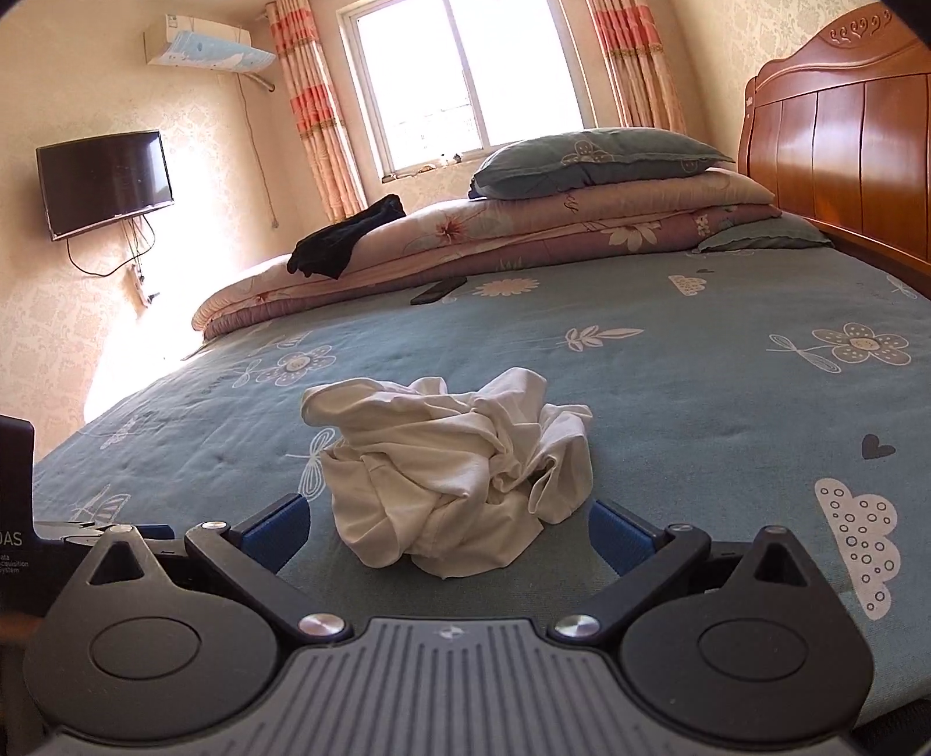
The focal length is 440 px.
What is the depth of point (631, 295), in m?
0.710
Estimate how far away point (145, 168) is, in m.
1.445
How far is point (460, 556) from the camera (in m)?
0.280
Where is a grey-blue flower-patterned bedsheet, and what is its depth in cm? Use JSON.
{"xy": [751, 389], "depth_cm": 37.6}
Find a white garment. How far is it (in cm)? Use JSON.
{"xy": [451, 481], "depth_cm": 28.3}
